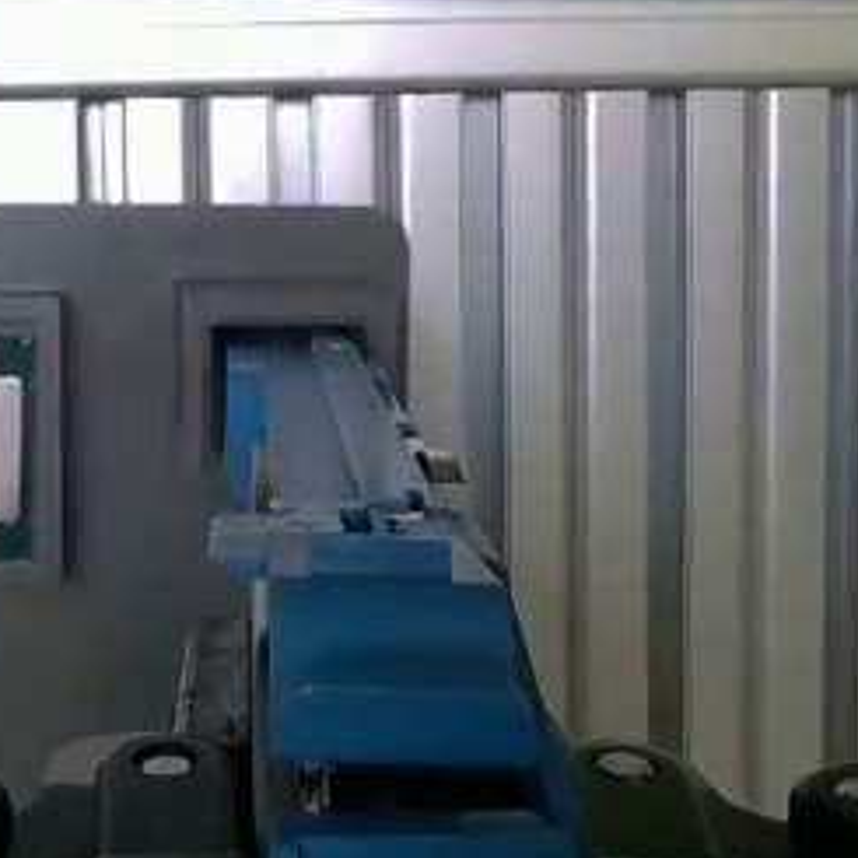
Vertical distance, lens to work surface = 29.0 cm
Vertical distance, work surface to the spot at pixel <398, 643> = 17.5 cm
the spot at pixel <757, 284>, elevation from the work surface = 0.0 cm
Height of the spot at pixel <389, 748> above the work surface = 18.6 cm
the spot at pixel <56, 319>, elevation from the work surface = 1.8 cm
